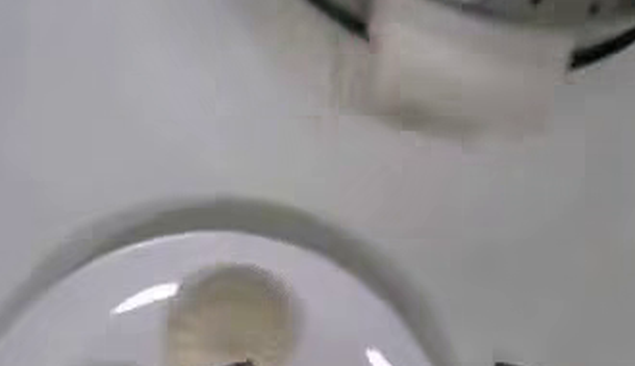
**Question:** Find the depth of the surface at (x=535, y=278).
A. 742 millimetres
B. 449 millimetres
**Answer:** B

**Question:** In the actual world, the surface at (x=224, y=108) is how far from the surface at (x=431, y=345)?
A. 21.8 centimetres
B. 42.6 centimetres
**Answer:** A

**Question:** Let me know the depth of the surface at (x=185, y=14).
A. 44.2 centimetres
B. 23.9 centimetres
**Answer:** A

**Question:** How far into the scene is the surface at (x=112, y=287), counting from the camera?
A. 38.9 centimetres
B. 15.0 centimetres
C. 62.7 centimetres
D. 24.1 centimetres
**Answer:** A

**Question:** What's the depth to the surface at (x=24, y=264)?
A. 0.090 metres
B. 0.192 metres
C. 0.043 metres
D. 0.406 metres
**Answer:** D

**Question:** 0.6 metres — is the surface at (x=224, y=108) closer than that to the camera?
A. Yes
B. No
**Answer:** A

